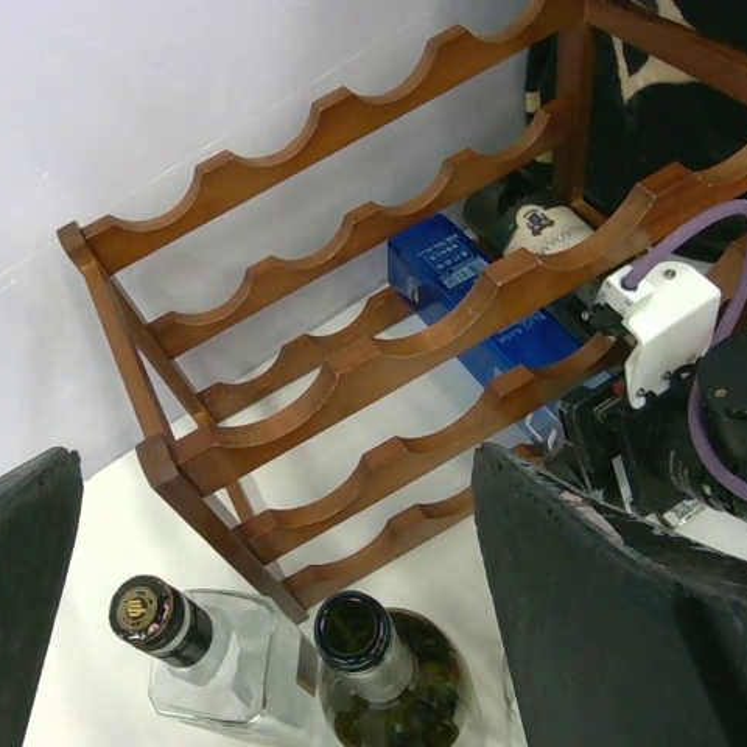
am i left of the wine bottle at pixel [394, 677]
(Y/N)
Y
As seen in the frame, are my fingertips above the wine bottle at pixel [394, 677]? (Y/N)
Y
